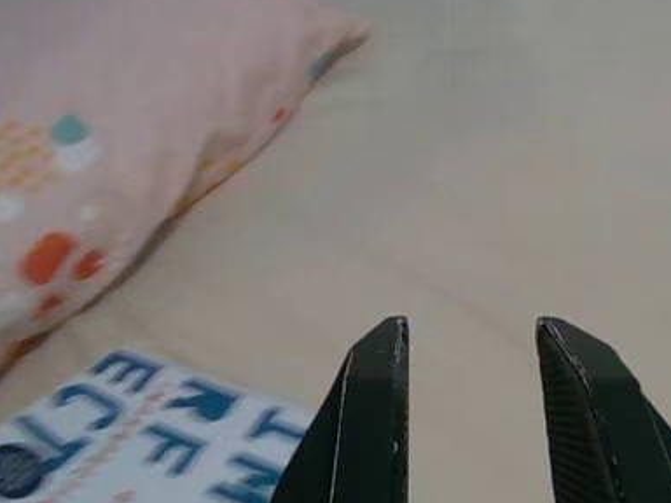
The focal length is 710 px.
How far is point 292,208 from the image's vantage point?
1.874ft

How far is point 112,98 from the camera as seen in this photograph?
552mm

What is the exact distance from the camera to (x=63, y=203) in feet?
1.667

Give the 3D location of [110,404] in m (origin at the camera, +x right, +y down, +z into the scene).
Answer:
(-0.139, 0.095, 0.462)

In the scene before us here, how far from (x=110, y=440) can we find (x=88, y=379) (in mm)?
54

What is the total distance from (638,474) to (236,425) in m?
0.387

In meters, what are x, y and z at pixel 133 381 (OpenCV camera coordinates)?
(-0.129, 0.084, 0.478)

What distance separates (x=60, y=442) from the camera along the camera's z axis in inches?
17.03

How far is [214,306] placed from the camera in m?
0.519

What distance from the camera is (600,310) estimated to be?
0.451 metres

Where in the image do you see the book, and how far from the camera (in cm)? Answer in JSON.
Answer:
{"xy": [147, 493], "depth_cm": 40.9}

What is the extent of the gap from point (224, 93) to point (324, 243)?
0.158 meters

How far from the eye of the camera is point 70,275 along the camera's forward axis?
51.1 cm

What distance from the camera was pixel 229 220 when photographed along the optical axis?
1.892 feet

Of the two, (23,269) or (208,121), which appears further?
(208,121)

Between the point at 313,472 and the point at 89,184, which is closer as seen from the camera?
the point at 313,472

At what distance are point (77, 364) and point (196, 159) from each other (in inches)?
6.85

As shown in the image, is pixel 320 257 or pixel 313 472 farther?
pixel 320 257
